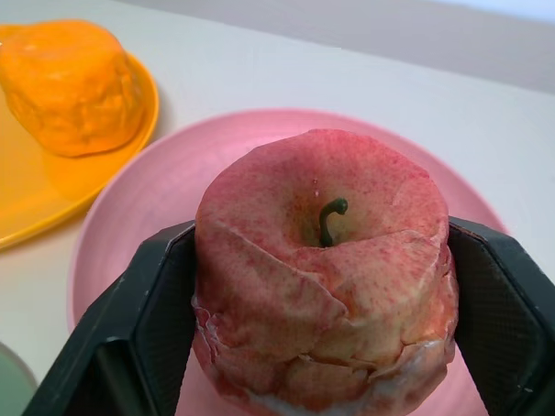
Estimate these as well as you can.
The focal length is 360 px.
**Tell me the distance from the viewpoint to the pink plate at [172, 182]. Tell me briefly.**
19.5 centimetres.

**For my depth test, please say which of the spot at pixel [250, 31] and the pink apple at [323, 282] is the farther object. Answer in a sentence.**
That's the spot at pixel [250, 31].

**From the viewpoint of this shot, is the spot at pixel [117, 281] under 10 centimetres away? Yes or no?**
Yes

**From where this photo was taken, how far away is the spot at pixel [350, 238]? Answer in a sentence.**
It's about 8.4 centimetres away.

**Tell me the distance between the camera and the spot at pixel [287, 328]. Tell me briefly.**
Approximately 6.6 centimetres.

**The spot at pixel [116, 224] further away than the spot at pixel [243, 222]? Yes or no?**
Yes

